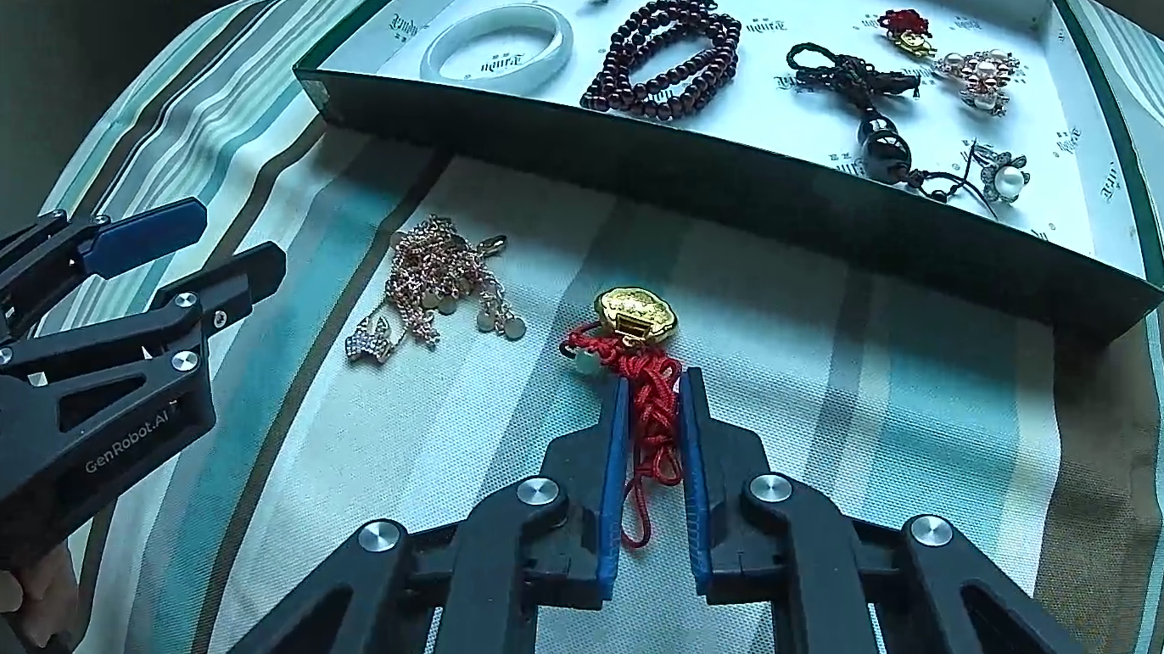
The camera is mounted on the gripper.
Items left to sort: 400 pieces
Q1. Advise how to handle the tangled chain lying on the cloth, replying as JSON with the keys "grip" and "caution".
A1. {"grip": "pinch the bundle gently and lift it slowly", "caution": "avoid pulling on single strands, which could tighten knots or break links"}

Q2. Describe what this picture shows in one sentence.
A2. Two black grippers are over a striped cloth, one of them around a red braided cord with a gold charm, near a tangled chain and a shallow box of jewelry.

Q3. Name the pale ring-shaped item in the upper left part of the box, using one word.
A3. Bangle

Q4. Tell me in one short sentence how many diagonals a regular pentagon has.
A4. A regular pentagon has five diagonals.

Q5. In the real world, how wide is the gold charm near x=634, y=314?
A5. 0.020 metres

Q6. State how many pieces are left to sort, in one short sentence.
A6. There are 400 pieces left to sort.

